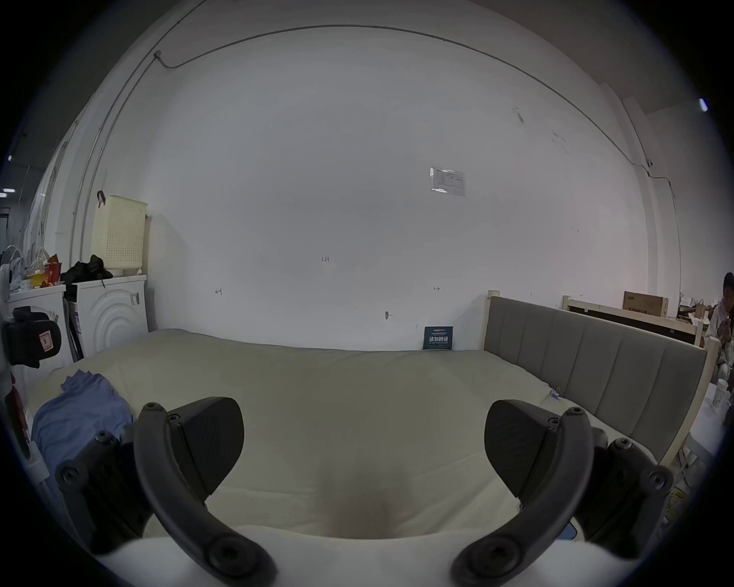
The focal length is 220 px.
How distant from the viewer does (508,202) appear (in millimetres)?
1152

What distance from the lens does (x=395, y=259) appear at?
1132 mm

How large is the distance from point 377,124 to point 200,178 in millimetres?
1156

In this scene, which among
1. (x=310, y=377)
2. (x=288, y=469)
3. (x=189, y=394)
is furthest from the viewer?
(x=310, y=377)

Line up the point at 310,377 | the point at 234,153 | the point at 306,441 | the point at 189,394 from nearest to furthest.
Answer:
the point at 306,441, the point at 189,394, the point at 310,377, the point at 234,153

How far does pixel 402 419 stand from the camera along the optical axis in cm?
53.5

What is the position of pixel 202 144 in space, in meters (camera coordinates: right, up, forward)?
(-1.122, 1.019, 0.955)

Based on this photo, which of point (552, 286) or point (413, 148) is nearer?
point (413, 148)

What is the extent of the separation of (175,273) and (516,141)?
8.409 feet

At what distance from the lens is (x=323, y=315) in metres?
1.127

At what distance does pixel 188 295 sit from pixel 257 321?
1.712 ft

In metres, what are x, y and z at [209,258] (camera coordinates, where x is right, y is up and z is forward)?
(-0.927, 0.206, 1.049)

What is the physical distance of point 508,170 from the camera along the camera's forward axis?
113.1 centimetres

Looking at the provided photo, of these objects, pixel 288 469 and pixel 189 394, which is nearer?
pixel 288 469

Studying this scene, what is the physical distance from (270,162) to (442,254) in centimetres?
112.0

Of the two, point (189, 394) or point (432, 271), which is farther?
point (432, 271)

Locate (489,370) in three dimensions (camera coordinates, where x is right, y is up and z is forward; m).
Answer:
(0.528, -0.331, 0.804)

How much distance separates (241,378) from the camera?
26.28 inches

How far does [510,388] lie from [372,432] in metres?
0.518

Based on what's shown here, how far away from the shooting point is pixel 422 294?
3.811 feet

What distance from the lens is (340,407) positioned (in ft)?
1.900

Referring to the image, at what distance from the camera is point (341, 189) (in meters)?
1.074

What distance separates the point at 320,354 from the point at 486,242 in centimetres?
112.8
